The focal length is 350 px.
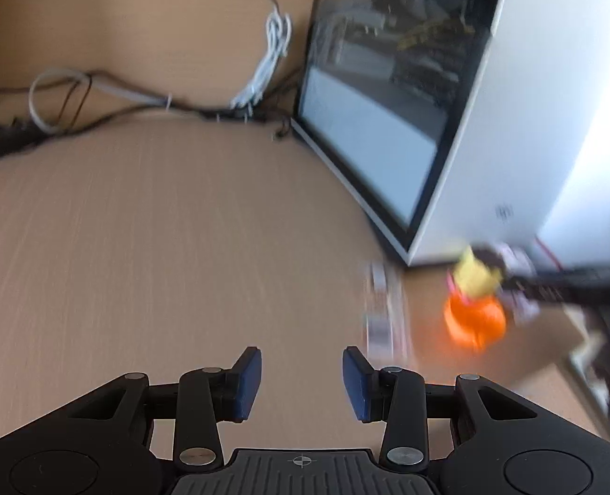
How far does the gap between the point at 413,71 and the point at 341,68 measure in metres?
0.136

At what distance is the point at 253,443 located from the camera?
0.663ft

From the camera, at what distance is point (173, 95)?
0.472 m

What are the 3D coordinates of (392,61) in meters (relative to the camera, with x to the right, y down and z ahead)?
(0.081, -0.175, 0.293)

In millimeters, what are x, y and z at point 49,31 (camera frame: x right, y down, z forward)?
(-350, -311, 326)

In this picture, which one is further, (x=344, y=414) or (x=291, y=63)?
(x=291, y=63)

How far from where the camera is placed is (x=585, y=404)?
26.3cm

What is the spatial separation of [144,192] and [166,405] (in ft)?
1.227

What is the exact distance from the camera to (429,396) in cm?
8.9

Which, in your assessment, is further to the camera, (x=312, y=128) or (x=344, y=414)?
(x=312, y=128)

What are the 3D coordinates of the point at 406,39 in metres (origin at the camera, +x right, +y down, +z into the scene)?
(0.090, -0.188, 0.269)

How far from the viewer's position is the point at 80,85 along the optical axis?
0.400 m

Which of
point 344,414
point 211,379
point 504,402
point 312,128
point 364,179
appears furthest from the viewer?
point 312,128

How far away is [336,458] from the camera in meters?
0.058

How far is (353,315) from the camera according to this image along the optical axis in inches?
12.07

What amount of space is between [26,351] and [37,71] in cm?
40.2

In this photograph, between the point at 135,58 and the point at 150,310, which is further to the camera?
the point at 135,58

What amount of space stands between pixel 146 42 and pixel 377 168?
36.8 cm

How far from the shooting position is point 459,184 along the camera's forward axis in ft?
0.866

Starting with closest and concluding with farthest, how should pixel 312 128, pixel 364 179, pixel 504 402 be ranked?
pixel 504 402, pixel 364 179, pixel 312 128

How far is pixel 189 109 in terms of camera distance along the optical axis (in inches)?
19.50

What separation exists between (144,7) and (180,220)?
0.314m

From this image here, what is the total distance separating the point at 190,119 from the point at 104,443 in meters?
0.533
